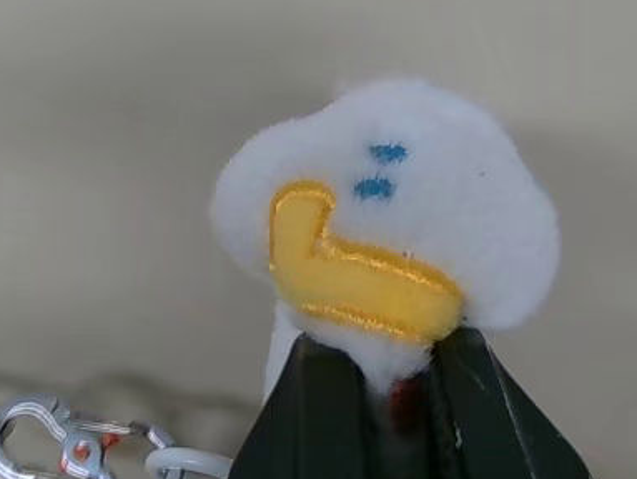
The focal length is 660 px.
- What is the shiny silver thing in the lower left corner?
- A metal clasp with ring links
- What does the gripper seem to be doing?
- Gripping a small plush charm
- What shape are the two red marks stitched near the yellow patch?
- They're blue, not red, and are short dashes
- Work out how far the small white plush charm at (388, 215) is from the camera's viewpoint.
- I'd estimate 3.2in.
